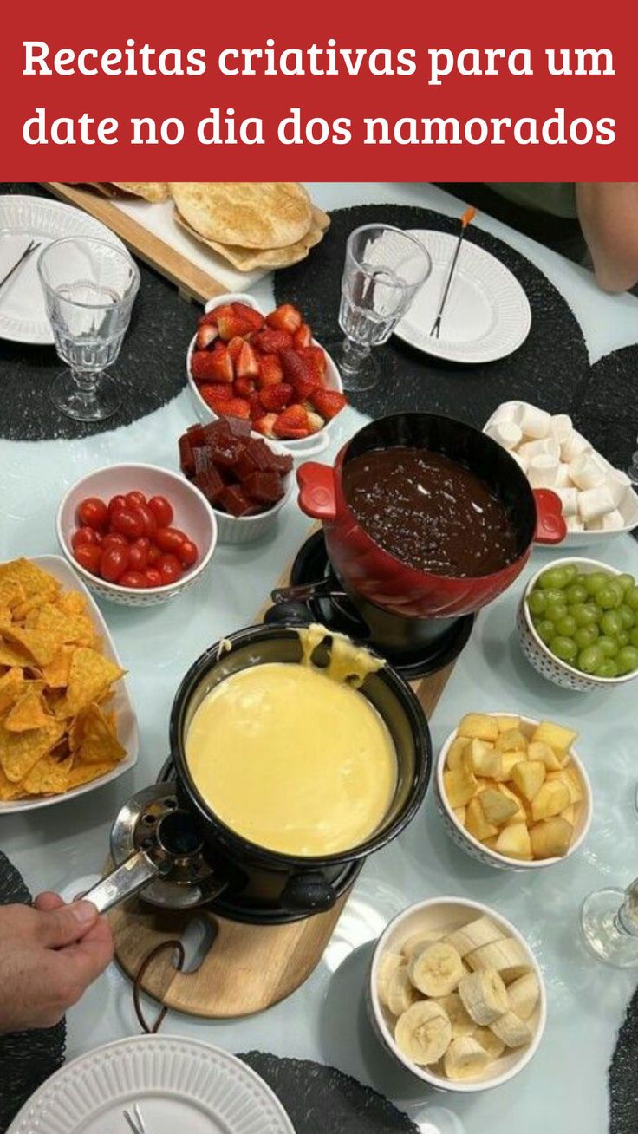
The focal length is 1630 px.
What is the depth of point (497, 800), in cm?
115.8
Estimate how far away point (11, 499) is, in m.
1.316
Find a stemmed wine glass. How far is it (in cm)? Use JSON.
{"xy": [87, 319], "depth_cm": 134.8}
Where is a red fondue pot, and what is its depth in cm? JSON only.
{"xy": [390, 570], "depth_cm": 114.0}
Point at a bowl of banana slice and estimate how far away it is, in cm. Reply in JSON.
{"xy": [457, 994], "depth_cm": 109.2}
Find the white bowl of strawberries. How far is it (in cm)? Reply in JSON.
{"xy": [264, 372], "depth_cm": 139.3}
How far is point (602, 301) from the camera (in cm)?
168.3
